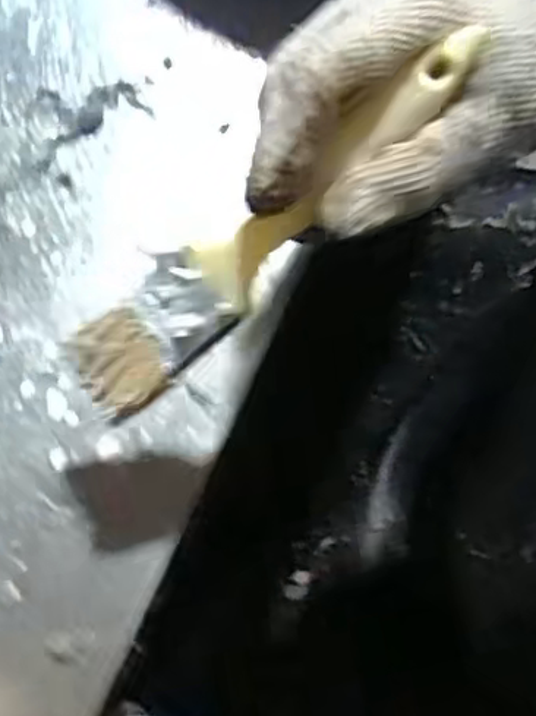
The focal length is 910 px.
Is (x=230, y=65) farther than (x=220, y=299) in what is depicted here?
Yes

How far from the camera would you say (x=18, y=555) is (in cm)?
37.4

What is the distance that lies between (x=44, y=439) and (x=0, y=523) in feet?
0.126

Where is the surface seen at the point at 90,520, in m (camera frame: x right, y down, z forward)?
(-0.073, 0.066, 0.372)

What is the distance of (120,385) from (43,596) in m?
0.105

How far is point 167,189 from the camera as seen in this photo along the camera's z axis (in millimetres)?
411

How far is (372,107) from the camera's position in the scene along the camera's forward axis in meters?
0.286

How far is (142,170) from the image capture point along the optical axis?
0.414m

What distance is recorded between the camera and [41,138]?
16.40 inches

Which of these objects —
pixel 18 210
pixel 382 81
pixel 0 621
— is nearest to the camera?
pixel 382 81

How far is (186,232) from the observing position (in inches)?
16.04

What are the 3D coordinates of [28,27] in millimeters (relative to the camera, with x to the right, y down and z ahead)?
(-119, -164, 438)

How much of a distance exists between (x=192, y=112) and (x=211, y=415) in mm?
144

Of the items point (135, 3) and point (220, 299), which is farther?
point (135, 3)

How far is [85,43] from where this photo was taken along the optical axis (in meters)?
0.424

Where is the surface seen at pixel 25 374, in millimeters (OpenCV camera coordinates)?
(-105, 7, 390)

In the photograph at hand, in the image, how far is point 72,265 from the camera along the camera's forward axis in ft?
1.312

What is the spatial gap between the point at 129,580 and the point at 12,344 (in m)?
0.113

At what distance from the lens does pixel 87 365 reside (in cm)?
33.1

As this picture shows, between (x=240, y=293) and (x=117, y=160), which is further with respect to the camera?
(x=117, y=160)

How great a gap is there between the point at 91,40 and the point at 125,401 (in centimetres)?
19.6

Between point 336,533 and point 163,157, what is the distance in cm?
30.6

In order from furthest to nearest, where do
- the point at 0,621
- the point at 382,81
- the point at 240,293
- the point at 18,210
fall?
the point at 18,210 > the point at 0,621 > the point at 240,293 > the point at 382,81
